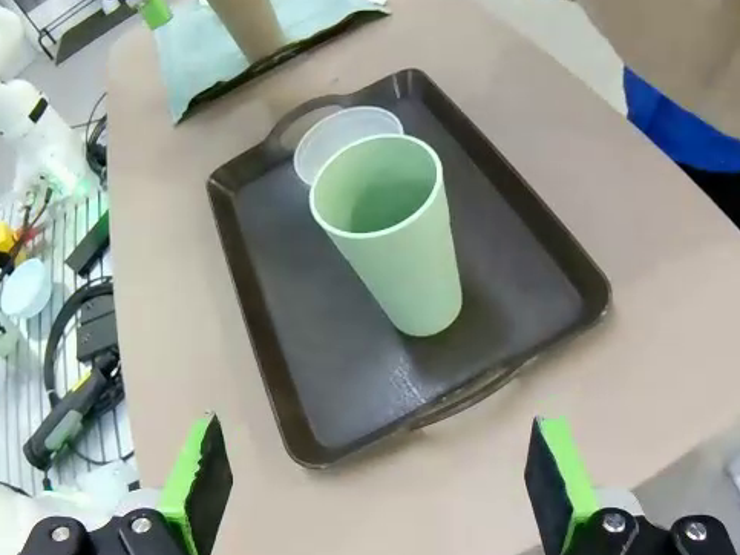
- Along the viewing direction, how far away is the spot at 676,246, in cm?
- 43.7 centimetres
